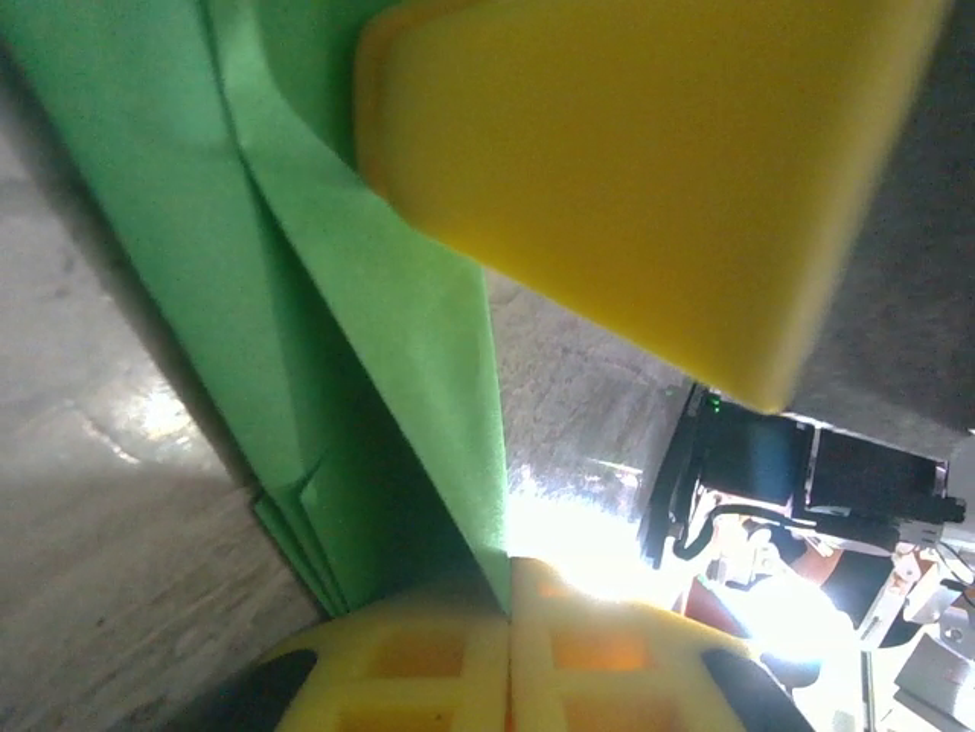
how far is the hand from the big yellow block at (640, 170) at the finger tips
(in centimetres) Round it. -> The gap between the jaw tips and the big yellow block at (640, 170) is about 7 centimetres.
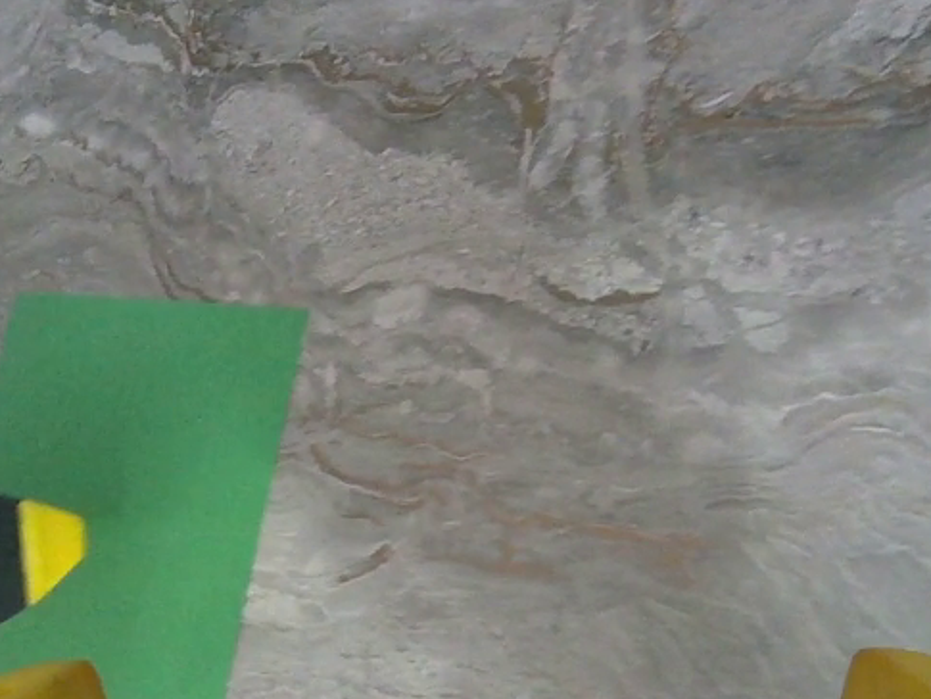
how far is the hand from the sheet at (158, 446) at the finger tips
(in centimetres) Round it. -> The gap between the jaw tips and the sheet at (158, 446) is about 26 centimetres.
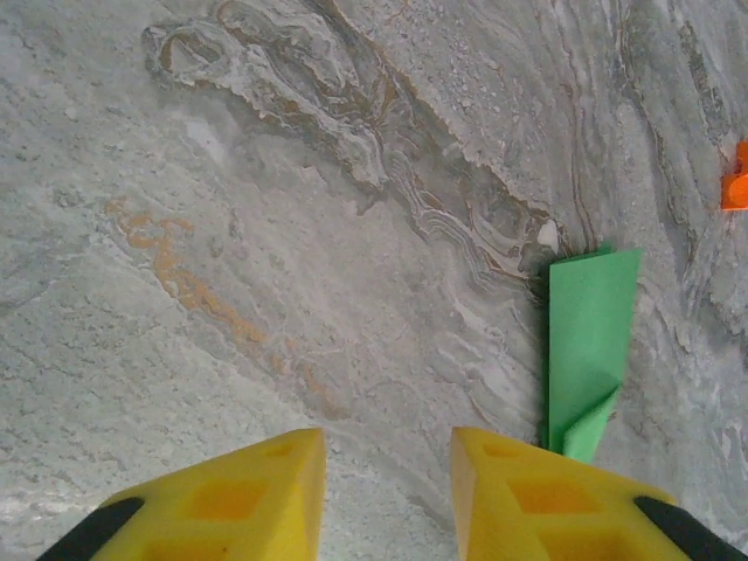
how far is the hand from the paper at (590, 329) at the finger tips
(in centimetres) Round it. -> The gap between the jaw tips and the paper at (590, 329) is about 24 centimetres.
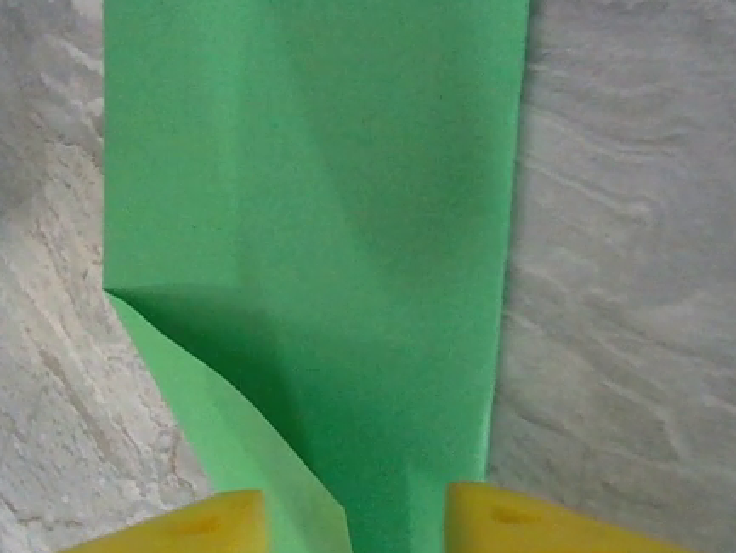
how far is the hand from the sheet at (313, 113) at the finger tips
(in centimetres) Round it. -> The gap between the jaw tips and the sheet at (313, 113) is about 7 centimetres.
